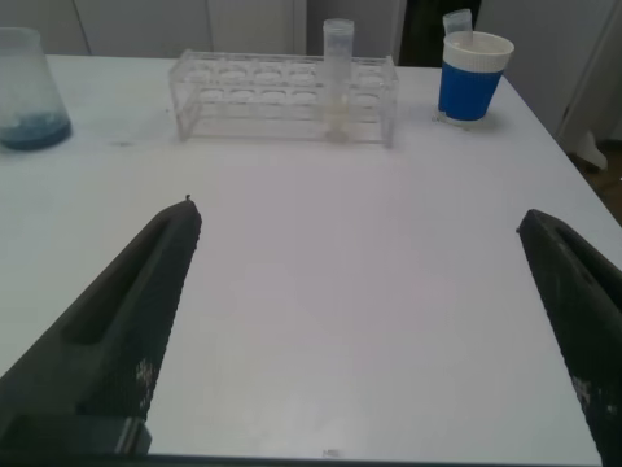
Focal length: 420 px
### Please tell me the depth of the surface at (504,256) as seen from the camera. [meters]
0.343

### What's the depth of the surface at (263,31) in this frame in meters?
1.122

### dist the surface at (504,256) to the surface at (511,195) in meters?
0.091

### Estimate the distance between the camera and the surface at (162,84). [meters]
0.590

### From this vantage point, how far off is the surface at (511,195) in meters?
0.406

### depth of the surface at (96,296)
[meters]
0.082

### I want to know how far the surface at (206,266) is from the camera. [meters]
0.334

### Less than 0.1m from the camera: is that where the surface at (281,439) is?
Nope

